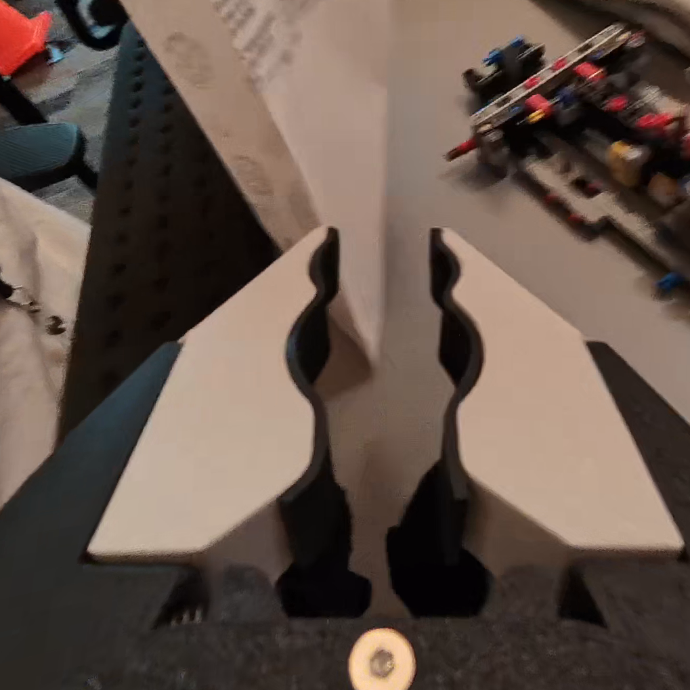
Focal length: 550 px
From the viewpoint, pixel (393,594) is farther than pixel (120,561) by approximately 117 mm.
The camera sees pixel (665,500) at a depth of 67 mm.
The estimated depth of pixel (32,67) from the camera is 2330 mm.
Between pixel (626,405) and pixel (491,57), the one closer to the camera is pixel (626,405).
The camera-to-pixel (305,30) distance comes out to 143 mm.
